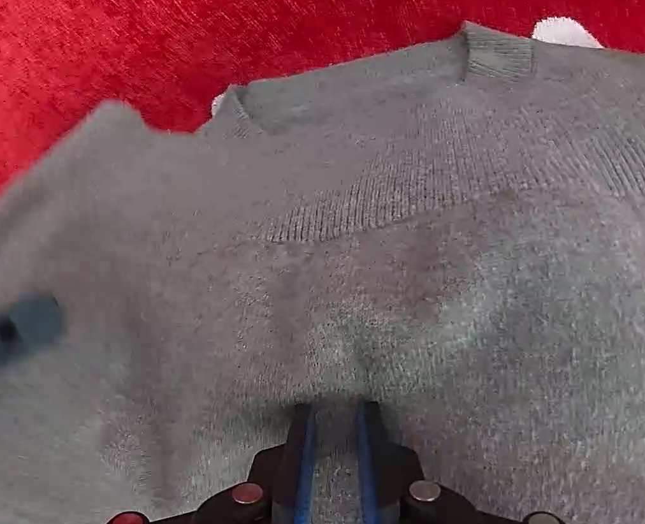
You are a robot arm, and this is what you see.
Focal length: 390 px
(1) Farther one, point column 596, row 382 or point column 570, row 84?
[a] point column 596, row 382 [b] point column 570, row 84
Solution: [b] point column 570, row 84
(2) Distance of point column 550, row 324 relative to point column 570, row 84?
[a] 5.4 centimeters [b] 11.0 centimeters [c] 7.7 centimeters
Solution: [b] 11.0 centimeters
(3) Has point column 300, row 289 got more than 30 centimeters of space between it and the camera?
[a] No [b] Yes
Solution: [a] No
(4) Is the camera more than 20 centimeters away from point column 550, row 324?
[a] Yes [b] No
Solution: [b] No
